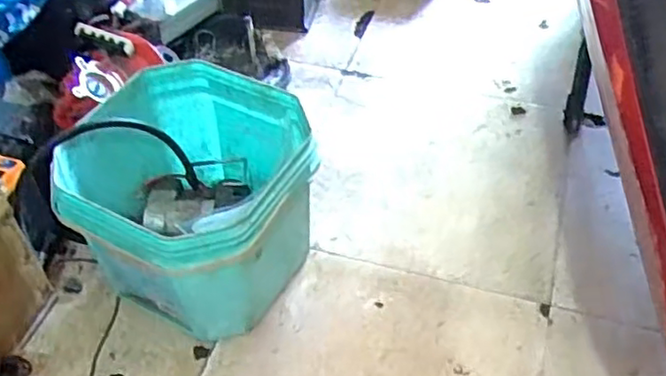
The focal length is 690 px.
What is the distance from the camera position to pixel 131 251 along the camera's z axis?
2.437 ft

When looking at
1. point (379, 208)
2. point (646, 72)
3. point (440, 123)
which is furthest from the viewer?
point (440, 123)

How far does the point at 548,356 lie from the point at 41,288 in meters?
0.647

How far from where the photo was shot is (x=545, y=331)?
87.5 centimetres

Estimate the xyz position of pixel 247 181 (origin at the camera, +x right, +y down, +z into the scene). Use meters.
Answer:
(-0.120, -0.009, 0.976)

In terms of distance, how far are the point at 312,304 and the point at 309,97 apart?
17.04 inches

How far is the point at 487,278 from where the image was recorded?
936 millimetres

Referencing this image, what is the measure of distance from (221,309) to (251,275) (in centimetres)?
6.8

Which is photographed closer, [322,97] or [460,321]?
[460,321]

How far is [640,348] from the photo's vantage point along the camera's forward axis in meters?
0.849

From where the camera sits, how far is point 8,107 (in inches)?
40.24

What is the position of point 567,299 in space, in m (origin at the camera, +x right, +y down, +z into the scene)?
(0.307, 0.146, 0.908)

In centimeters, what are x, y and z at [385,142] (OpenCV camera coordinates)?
(8.7, -7.5, 114.4)

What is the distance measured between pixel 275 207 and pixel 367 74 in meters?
0.565

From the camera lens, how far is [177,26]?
1.135 metres

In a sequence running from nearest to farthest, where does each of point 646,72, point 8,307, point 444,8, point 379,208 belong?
point 646,72 < point 8,307 < point 379,208 < point 444,8

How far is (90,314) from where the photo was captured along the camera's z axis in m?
0.916

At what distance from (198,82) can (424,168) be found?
0.382 metres

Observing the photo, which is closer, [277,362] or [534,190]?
[277,362]

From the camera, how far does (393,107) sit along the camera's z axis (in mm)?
1205

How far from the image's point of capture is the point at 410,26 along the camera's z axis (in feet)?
4.435

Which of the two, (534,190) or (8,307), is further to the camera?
(534,190)

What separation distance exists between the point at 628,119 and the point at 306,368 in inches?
18.21
